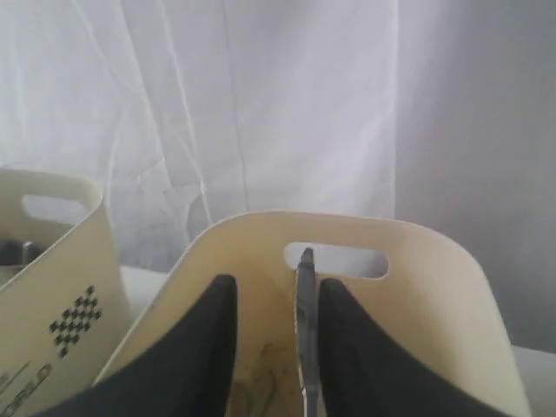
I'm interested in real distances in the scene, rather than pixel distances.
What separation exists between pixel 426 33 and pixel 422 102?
55 millimetres

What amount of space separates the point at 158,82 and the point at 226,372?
0.399m

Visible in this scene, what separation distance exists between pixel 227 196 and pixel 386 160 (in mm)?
188

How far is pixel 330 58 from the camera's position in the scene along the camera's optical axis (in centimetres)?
37.0

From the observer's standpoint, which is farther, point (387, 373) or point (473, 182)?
point (473, 182)

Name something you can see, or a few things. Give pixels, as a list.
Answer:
- steel knife (304,339)

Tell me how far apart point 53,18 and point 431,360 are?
478 millimetres

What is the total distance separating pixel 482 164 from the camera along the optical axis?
367 millimetres

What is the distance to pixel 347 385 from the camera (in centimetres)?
6.9

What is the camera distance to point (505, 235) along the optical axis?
0.392 metres

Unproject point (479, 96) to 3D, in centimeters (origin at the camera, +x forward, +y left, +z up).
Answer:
(34.2, -16.1, 7.3)

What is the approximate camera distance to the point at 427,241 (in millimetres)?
280

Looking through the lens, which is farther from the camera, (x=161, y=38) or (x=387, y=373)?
(x=161, y=38)

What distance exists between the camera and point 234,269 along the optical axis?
32.1 centimetres

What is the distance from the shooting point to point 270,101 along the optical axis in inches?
16.19

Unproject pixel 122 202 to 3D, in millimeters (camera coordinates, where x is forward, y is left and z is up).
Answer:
(558, 200, -18)

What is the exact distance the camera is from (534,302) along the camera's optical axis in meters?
0.415
